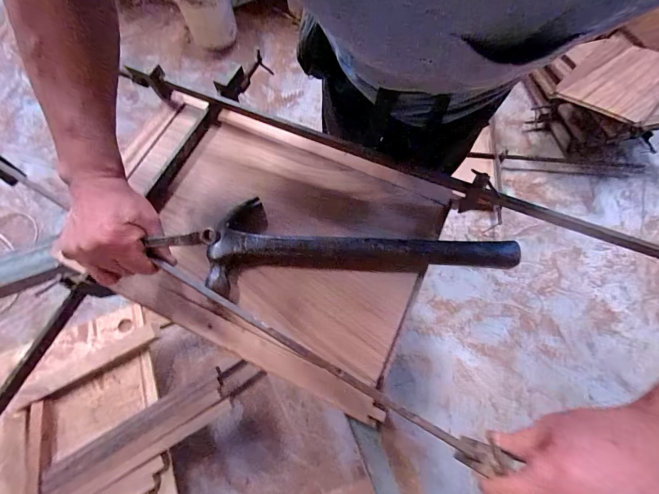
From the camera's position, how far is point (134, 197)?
0.35 m

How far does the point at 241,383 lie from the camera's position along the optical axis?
104.4 cm

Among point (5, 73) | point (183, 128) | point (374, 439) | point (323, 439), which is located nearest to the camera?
point (374, 439)

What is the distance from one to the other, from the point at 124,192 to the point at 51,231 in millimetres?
1278

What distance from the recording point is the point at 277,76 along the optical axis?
58.49 inches

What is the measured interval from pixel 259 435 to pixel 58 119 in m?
1.01

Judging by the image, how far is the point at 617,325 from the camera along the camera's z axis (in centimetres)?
110.6

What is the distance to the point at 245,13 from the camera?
1475 millimetres

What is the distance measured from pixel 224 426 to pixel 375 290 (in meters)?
0.86

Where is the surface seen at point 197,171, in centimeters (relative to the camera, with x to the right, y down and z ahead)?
(-20.8, -12.0, 49.1)

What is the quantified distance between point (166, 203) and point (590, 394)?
4.452 feet

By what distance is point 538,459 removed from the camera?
0.24 metres

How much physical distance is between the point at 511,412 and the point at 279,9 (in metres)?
1.96

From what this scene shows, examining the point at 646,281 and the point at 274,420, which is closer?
the point at 274,420

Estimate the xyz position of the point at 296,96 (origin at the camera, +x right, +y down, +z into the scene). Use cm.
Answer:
(-15.1, -69.4, 144.2)

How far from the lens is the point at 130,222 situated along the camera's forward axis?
33.4 cm

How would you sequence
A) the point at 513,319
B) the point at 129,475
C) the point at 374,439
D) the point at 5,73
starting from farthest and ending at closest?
the point at 5,73 → the point at 513,319 → the point at 129,475 → the point at 374,439

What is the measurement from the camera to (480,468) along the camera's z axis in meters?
0.28

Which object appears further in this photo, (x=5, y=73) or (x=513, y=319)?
(x=5, y=73)

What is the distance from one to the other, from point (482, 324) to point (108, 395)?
121.0 centimetres

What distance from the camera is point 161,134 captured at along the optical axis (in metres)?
0.51

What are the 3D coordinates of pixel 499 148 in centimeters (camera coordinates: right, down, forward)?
(68.5, -39.9, 126.2)

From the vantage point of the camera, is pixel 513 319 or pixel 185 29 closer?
pixel 513 319
